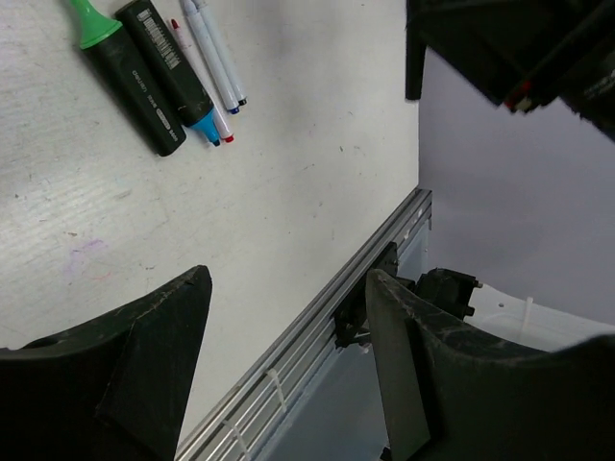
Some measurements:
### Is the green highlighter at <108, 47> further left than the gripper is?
yes

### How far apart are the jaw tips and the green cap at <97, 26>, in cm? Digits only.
16.2

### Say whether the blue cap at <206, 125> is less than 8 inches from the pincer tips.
yes

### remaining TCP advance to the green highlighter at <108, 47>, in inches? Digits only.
4.6

